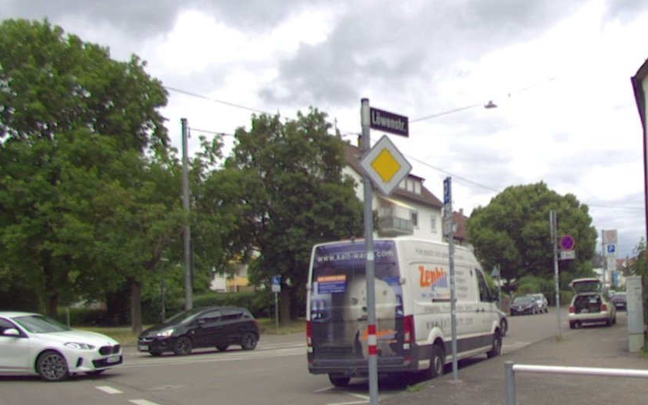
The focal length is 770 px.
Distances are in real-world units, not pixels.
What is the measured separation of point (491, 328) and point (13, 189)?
93.0ft

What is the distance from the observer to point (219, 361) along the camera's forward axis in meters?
25.5

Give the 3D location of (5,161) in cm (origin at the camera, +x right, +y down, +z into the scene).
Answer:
(-1597, -180, 4237)

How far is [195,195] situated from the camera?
36.4 m

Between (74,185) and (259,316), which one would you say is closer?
(74,185)

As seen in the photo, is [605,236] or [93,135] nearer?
[605,236]

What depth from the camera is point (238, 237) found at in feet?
142

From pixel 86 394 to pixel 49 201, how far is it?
81.5ft

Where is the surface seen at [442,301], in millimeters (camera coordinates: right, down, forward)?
(2157, 1734, 13812)

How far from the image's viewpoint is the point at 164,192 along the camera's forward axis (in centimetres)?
3592

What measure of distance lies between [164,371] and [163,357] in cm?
170

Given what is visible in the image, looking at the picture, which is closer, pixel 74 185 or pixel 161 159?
pixel 74 185

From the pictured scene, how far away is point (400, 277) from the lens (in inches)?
483

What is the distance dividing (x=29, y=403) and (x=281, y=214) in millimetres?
25577

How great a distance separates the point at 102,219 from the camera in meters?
35.4

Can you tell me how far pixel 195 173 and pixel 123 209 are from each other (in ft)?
11.3

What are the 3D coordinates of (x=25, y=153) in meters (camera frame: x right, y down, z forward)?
(-13.17, -1.97, 37.29)

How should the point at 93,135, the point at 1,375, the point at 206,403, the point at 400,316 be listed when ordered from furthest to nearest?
the point at 93,135 > the point at 1,375 > the point at 206,403 > the point at 400,316

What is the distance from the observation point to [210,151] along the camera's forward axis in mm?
37332

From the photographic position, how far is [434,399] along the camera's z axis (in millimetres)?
11326

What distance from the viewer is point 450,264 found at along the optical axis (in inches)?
483

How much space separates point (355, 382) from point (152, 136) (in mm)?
31879

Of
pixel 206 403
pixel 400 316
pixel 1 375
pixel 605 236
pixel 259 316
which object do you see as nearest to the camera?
pixel 400 316
